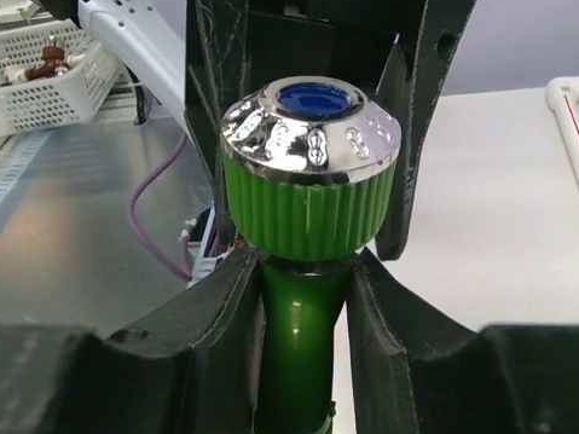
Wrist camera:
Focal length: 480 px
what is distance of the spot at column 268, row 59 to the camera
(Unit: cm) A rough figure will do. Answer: 19
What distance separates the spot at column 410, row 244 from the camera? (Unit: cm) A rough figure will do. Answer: 52
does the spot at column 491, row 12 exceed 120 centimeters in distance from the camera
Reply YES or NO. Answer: NO
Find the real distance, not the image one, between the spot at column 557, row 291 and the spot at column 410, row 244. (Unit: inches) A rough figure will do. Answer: 6
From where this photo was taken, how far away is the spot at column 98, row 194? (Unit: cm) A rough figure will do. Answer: 71
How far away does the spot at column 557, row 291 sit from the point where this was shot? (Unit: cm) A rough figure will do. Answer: 44
